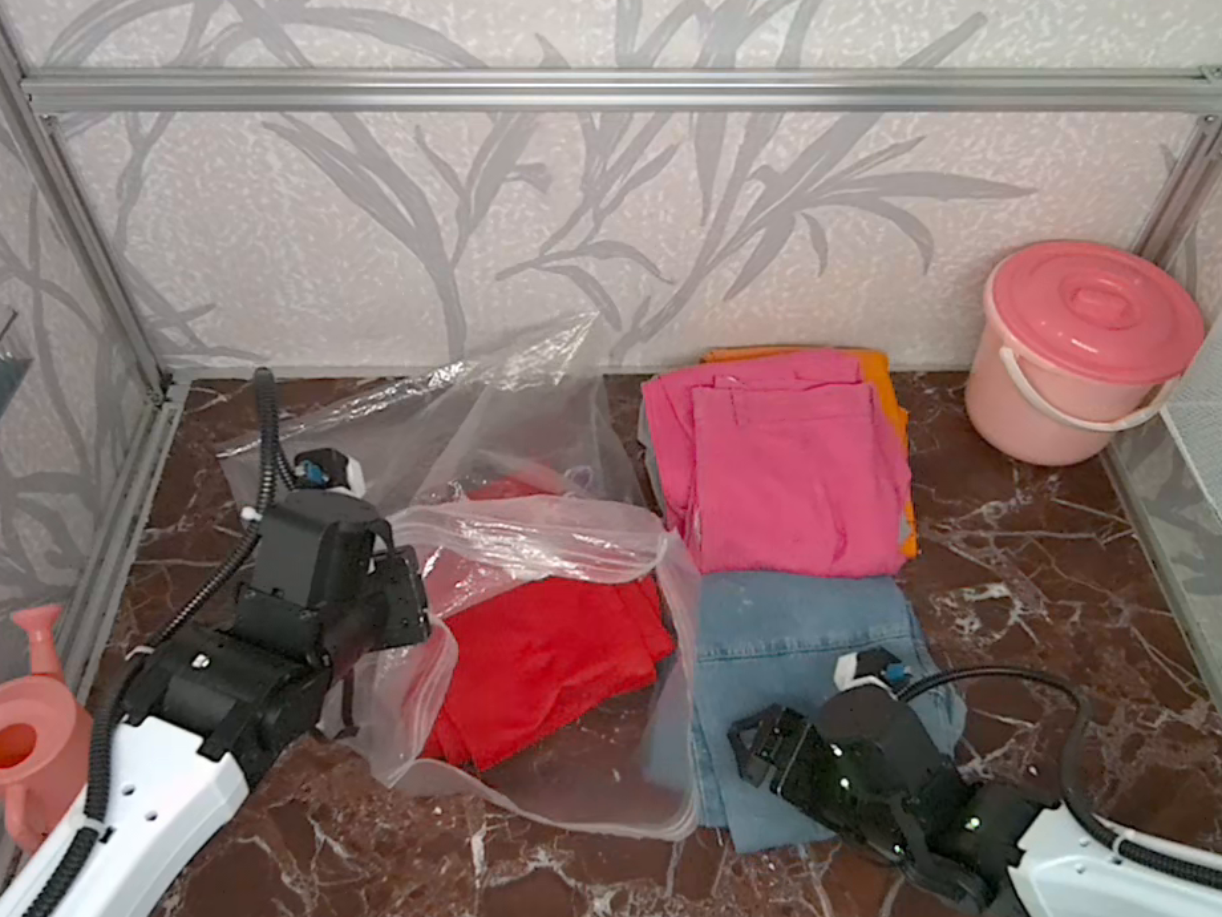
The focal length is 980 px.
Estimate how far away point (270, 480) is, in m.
0.564
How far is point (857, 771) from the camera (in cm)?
67.8
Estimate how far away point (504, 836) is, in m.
0.871
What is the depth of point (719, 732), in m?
0.877
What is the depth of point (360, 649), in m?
0.633
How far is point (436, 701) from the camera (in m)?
0.729
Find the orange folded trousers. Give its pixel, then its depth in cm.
(886, 395), 115.2 cm
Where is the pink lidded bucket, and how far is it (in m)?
(1040, 390), 1.023 m
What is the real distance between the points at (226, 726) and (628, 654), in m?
0.468
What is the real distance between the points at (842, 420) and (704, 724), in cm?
37.4
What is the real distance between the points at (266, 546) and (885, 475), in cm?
69.4
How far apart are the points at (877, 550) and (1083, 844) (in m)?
0.438
